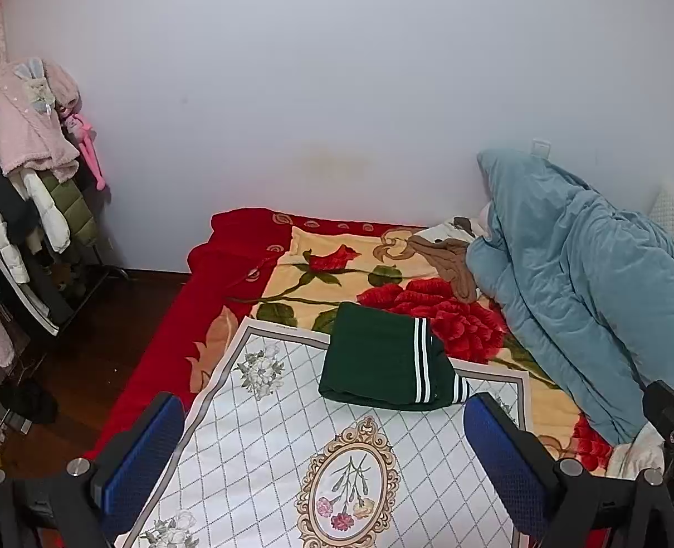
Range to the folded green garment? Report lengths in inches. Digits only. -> 29.3
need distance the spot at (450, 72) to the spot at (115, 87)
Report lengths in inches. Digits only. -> 49.5
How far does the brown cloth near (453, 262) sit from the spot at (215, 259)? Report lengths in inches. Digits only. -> 30.8
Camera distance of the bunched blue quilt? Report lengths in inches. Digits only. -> 27.3
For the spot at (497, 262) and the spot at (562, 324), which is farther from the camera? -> spot at (497, 262)
